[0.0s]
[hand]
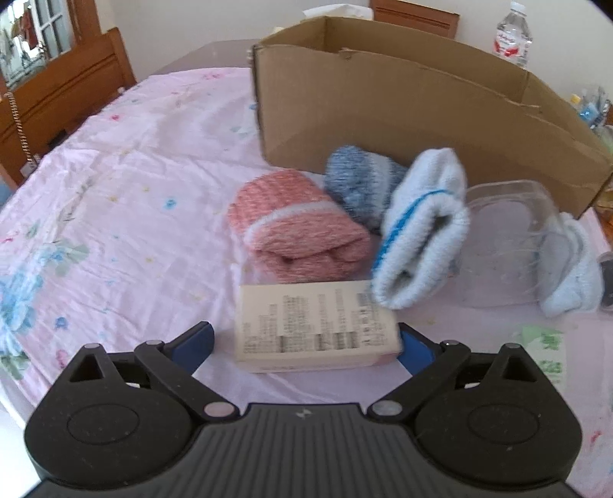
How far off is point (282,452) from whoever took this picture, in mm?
Around 43 mm
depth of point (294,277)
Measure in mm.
Around 142 mm
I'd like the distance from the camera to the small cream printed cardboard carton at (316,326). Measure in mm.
Around 131 mm
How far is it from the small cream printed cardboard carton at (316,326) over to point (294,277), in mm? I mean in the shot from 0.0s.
Around 27 mm
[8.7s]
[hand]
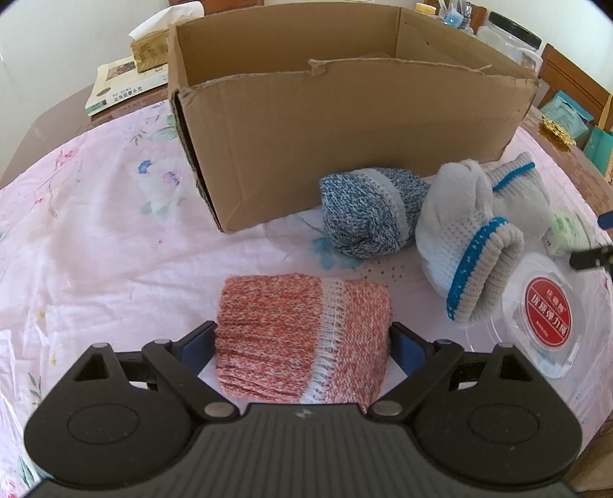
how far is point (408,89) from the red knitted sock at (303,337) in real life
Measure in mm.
Around 137 mm
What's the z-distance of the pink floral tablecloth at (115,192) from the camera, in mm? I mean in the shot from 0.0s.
Around 218 mm
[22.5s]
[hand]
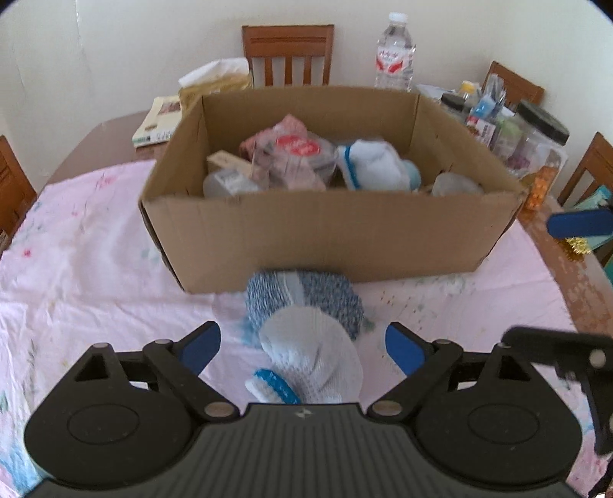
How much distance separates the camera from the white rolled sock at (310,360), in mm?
Around 145 mm
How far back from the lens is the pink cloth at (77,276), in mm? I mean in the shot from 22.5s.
Around 236 mm
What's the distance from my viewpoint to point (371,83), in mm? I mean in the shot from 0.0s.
Around 147 mm
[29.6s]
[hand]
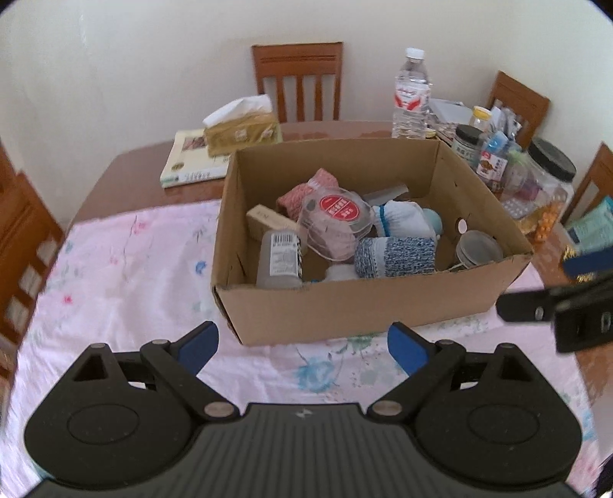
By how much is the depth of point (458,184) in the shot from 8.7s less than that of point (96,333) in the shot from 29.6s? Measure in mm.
153 mm
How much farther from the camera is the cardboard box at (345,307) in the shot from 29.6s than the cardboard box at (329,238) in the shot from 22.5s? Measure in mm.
31 mm
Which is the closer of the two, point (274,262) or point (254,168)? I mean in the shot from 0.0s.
Point (274,262)
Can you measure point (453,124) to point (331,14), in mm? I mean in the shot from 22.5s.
Around 1085 mm
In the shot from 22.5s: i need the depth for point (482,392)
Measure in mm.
Around 57 mm
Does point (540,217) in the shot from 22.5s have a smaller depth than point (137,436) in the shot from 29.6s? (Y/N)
N
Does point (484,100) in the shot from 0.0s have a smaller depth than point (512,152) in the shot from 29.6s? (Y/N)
Y
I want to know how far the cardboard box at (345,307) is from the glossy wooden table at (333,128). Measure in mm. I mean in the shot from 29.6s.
Around 506 mm
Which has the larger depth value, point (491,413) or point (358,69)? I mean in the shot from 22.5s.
Point (358,69)
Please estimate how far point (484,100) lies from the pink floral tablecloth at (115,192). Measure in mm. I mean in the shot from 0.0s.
Around 299 mm
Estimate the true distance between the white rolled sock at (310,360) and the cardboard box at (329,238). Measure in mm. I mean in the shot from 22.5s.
Around 81 mm
